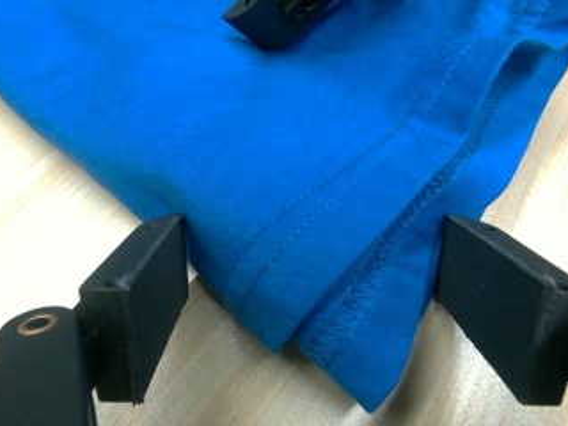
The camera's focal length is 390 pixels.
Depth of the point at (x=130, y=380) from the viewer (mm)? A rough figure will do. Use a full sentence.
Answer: The point at (x=130, y=380) lies at roughly 64 millimetres from the camera.
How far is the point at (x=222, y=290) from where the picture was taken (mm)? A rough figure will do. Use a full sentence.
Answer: The distance from the camera to the point at (x=222, y=290) is 83 millimetres.
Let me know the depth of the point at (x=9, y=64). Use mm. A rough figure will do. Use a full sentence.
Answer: In camera coordinates, the point at (x=9, y=64) has a depth of 123 millimetres.
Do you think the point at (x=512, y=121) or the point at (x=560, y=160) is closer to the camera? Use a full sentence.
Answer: When the point at (x=512, y=121) and the point at (x=560, y=160) are compared by distance to the camera, the closer is the point at (x=512, y=121).
